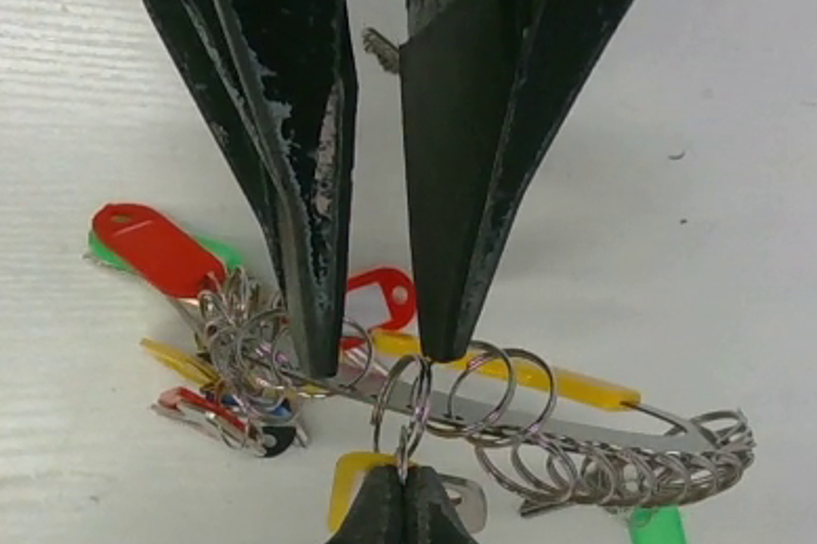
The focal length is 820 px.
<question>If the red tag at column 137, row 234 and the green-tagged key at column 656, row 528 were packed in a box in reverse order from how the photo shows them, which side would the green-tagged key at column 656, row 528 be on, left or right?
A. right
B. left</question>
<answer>B. left</answer>
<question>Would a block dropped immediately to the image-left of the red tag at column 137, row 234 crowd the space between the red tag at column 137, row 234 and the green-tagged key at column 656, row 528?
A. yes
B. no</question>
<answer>B. no</answer>
